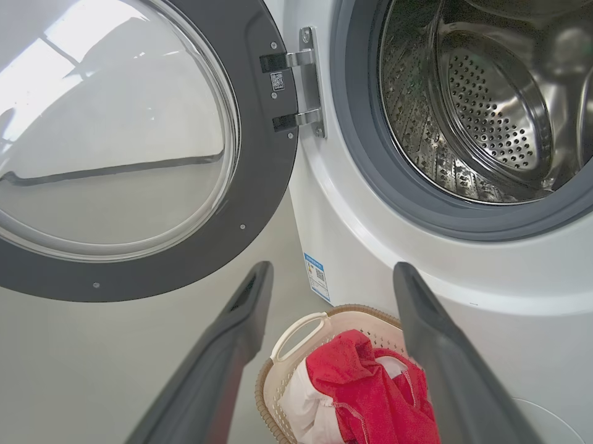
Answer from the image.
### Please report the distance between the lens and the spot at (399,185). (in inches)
15

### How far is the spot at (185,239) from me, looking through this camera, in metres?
0.43

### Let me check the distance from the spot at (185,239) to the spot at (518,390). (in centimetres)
45

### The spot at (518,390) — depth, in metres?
0.31

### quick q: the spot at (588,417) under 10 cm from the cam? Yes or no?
no

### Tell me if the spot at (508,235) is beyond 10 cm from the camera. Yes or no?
yes

